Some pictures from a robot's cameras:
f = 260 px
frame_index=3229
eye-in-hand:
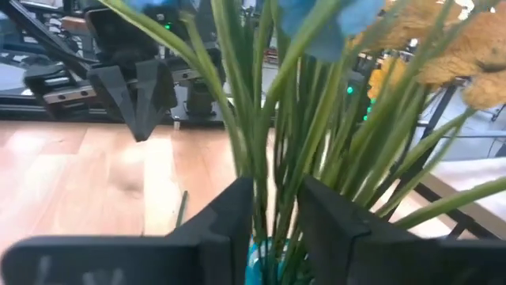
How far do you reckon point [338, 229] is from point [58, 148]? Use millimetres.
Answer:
455 millimetres.
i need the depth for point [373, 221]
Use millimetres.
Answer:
64 millimetres.
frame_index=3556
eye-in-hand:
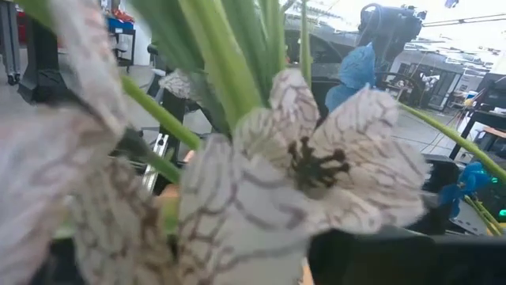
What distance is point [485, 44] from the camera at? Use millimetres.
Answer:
3017 millimetres.
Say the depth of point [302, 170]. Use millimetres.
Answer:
74 millimetres.
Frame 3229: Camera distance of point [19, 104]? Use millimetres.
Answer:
446 millimetres.
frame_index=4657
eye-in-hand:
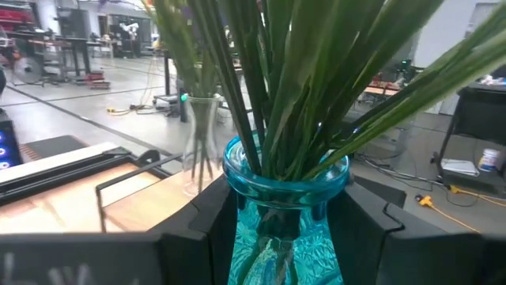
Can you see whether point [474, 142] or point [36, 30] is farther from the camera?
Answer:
Point [36, 30].
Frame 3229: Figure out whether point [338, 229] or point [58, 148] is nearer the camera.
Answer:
Point [338, 229].
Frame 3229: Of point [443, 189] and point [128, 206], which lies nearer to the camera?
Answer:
Point [443, 189].
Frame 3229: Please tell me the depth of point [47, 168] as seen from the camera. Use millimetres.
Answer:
348 millimetres.
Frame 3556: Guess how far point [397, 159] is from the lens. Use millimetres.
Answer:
70 millimetres.
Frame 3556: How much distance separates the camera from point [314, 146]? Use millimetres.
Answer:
74 millimetres.
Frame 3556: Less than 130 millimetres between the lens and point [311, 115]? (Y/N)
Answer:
Y.
